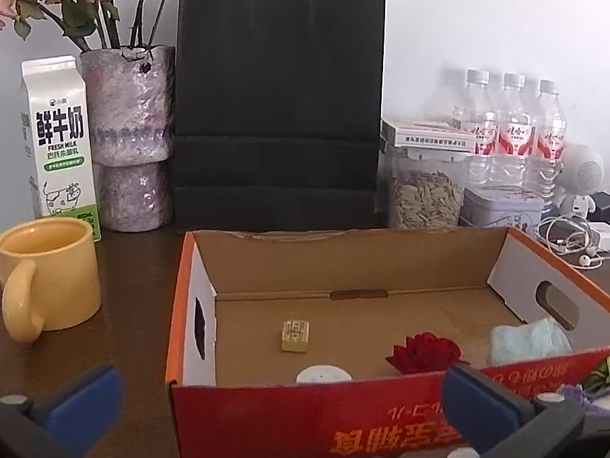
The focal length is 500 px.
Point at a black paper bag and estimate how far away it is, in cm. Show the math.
Position in the image: (279, 64)
Edge pixels: (176, 65), (382, 76)
Span in pixels = sqrt((382 - 176)**2 + (76 - 65)**2) = 206 px
Real span ~ 24.9 cm
Depth = focal length * real span / span in pixels = 500 * 24.9 / 206 = 60.4 cm
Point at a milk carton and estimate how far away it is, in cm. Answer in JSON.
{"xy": [55, 94], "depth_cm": 52.3}
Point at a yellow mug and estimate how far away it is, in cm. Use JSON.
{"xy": [48, 267], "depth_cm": 39.0}
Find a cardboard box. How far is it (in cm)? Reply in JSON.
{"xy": [369, 289], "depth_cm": 49.4}
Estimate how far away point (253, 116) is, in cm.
60.0
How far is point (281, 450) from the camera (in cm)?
26.7
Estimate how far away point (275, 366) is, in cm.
38.2
